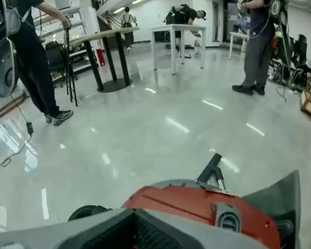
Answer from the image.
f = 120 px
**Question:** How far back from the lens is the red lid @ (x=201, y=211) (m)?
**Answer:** 0.15

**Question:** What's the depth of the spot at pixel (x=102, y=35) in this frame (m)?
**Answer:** 1.23

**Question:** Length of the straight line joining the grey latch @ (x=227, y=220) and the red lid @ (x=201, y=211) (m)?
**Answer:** 0.05

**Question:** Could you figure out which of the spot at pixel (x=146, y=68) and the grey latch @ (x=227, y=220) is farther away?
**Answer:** spot at pixel (x=146, y=68)

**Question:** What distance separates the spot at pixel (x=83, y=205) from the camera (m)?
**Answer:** 0.51

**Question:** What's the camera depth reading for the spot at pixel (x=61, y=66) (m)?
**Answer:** 2.48

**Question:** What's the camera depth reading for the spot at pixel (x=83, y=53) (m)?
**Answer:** 3.30

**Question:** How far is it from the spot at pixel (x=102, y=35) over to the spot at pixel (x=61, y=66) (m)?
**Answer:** 2.11

